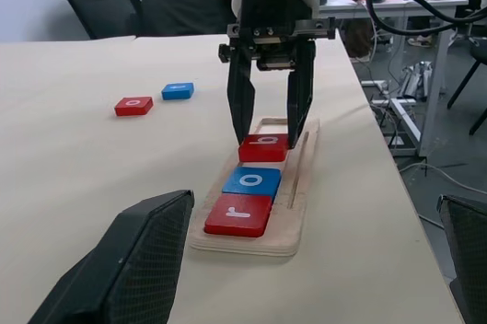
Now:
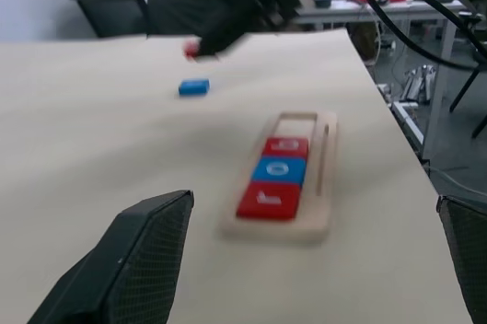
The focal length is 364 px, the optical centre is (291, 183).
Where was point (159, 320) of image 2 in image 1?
on the gripper
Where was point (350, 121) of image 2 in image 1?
[332, 126]
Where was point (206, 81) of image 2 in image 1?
[191, 84]
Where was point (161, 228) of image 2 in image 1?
on the gripper
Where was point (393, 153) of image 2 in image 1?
[372, 161]
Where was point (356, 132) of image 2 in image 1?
[337, 138]
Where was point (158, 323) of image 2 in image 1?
on the gripper
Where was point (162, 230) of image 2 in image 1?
on the gripper
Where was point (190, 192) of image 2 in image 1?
on the gripper
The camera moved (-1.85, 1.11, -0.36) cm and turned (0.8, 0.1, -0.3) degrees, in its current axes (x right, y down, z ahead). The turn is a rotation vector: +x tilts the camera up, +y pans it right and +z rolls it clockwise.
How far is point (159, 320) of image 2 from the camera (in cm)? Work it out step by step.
Match in image 1: it moves with the camera, so can't triangulate
Estimated depth: about 7.8 cm
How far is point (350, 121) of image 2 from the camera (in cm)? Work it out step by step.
Match in image 1: (332, 126)
Lens distortion: small
Without the rotation = (332, 126) rotated by (-0.8, -0.1, 0.3) degrees = (332, 131)
Disparity in x = 332 - 350 = -18 px
Pixels from centre = 332 - 291 = 41 px
Depth = (focal length * move right - pixels from centre * move ahead) / disparity = (364 * (-1.85) - 41 * (-0.36)) / (-18) = (-673.4 - (-14.76)) / (-18) = -658.64 / (-18) = 36.6 cm
